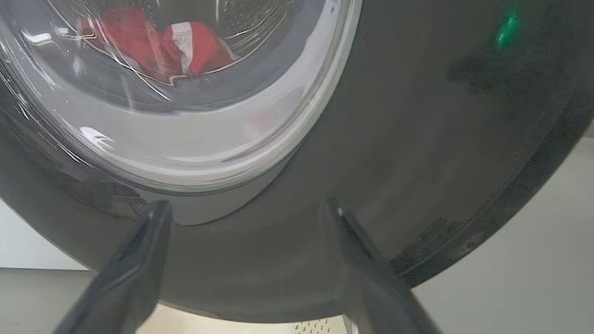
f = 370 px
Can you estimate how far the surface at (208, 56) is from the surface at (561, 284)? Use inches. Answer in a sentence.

Measured point to point, the surface at (561, 284) and the surface at (208, 56) are 36.6 inches apart.

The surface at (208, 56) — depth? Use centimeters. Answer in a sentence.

Looking through the camera, the surface at (208, 56) is about 44.8 centimeters away.

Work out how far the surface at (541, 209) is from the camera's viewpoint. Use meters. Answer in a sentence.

The estimated depth of the surface at (541, 209) from the camera is 1.145 meters.

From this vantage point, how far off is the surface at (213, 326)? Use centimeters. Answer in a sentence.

The surface at (213, 326) appears at a camera distance of 55.6 centimeters.

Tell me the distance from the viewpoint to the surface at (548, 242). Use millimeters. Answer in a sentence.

The estimated depth of the surface at (548, 242) from the camera is 1022 millimeters.

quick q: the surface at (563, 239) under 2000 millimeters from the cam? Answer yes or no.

Yes.

